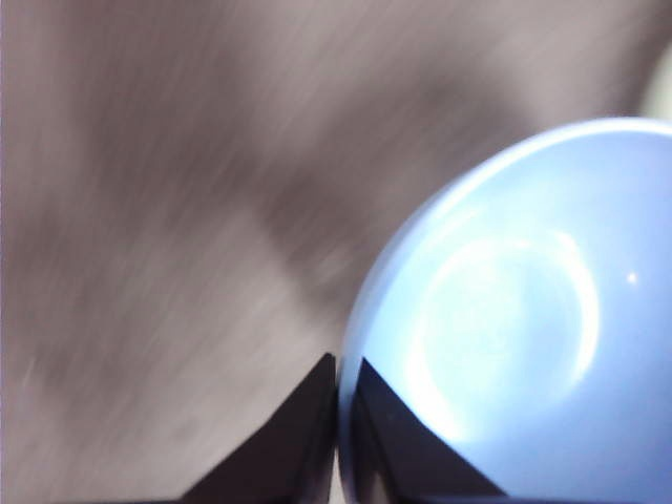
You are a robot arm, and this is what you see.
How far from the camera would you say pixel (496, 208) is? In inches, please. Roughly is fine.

The depth is 6 inches.

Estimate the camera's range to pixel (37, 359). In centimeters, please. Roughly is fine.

Pixel (37, 359) sits about 18 centimeters away.

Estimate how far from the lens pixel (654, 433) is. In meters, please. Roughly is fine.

Close to 0.15 meters.

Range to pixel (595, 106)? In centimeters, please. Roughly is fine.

Estimated at 23 centimeters.

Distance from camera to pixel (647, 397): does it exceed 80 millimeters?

Yes.

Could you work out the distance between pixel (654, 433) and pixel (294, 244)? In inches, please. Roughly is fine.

approx 6 inches

